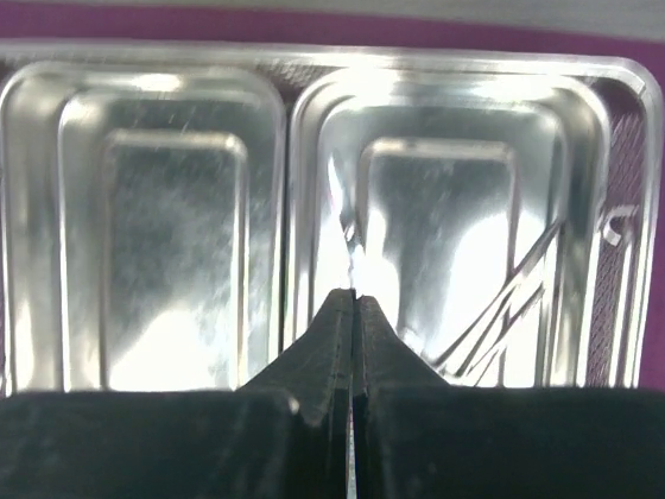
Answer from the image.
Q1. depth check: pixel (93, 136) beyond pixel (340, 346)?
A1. Yep.

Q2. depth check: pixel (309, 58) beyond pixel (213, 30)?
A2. Nope.

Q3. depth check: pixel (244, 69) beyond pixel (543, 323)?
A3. Nope.

